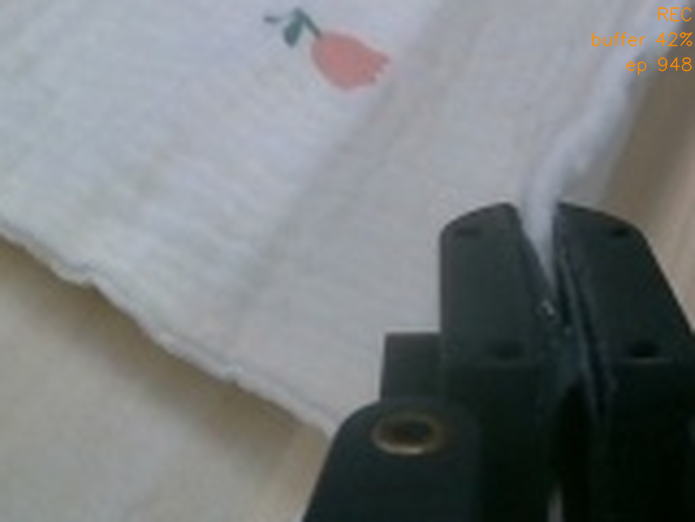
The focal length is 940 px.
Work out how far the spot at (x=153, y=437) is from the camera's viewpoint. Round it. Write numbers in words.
fifteen centimetres
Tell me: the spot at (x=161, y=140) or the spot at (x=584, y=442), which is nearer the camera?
the spot at (x=584, y=442)
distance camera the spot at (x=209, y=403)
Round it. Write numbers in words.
sixteen centimetres
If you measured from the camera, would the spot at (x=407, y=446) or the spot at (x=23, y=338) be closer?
the spot at (x=407, y=446)
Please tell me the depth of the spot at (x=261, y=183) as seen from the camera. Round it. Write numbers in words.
eighteen centimetres
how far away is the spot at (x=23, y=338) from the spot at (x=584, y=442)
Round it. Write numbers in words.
eleven centimetres
